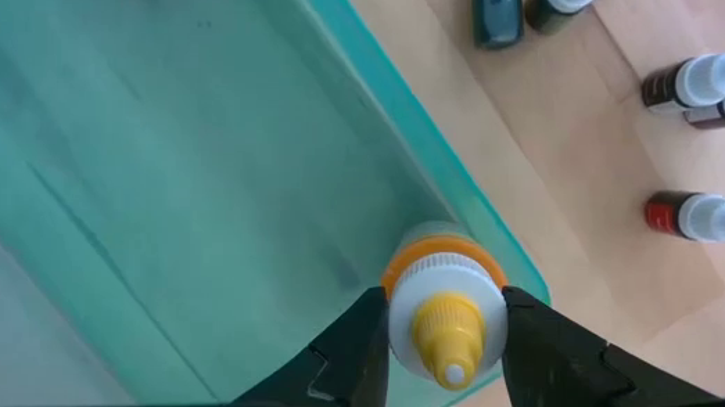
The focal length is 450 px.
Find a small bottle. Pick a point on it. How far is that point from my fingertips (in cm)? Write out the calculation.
Where the fingertips would meet: pixel (452, 312), depth ≈ 10.9 cm
Small bottle: pixel (691, 85), depth ≈ 15.8 cm
Ahead = object depth - fingertip depth = 15.8 - 10.9 = 4.9 cm
Right of the fingertips ≈ 8.9 cm
Down from the fingertips ≈ -7.2 cm
Distance = √(ahead² + right² + down²) = √(4.9² + 8.9² + (-7.2)²) = 12.5 cm
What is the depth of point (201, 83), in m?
0.186
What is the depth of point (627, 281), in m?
0.199
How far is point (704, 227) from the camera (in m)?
0.161
